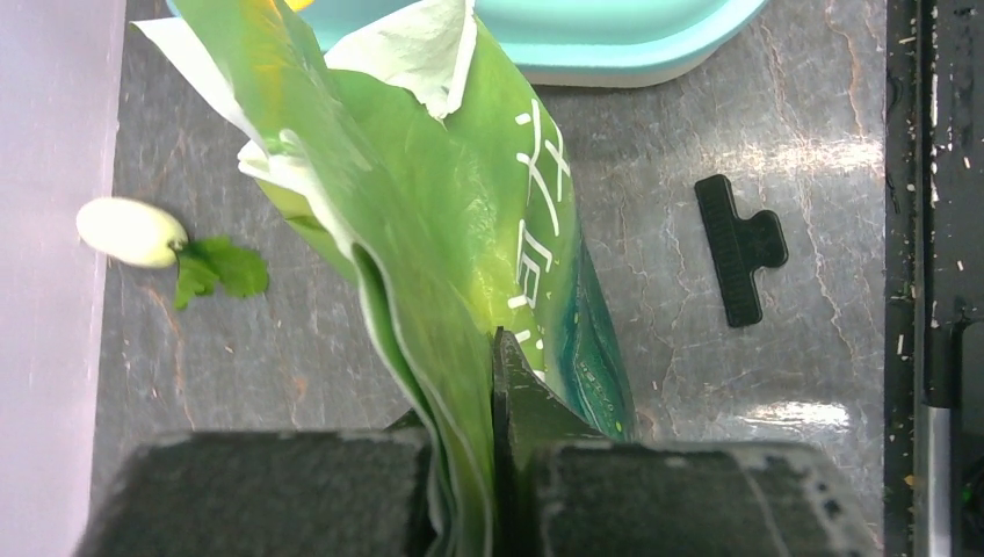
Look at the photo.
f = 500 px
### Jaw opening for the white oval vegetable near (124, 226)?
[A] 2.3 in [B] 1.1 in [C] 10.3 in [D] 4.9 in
[A] 2.3 in

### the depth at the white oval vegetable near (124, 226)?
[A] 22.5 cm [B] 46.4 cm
[B] 46.4 cm

